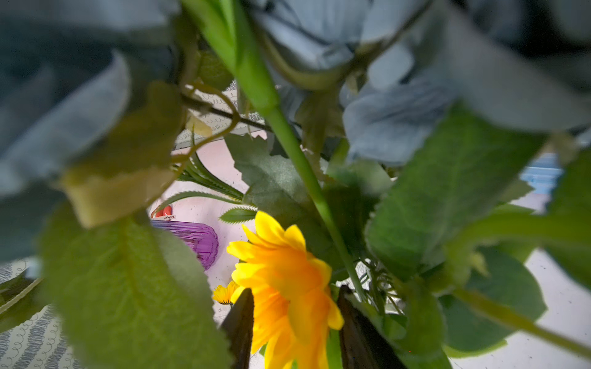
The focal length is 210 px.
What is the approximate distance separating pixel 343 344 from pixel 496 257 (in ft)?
0.240

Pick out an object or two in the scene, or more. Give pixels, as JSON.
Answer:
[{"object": "small sunflower", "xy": [288, 281]}]

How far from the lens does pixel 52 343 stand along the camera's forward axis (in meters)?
0.514

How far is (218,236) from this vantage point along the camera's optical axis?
0.487 m

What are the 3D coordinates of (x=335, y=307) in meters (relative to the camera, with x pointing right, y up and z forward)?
(0.019, -0.053, 0.091)

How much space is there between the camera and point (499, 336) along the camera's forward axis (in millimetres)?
86

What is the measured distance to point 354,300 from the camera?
8.2cm

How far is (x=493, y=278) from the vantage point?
87mm

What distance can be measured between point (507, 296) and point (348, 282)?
0.066 m

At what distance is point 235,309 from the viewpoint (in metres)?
0.079

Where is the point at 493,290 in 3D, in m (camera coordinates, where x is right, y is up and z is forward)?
(0.084, -0.043, 0.087)

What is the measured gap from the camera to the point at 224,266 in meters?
0.447

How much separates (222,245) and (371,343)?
0.456 meters

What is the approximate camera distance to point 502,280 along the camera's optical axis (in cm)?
8.6
